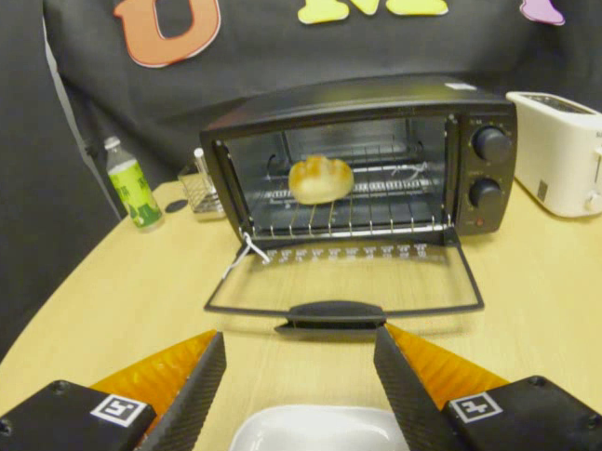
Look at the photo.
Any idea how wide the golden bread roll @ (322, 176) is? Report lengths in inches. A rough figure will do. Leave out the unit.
3
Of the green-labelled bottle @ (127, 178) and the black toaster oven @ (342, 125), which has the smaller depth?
black toaster oven
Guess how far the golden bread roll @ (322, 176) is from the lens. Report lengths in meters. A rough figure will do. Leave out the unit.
0.33
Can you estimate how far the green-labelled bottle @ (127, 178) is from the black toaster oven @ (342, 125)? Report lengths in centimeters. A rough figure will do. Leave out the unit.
39
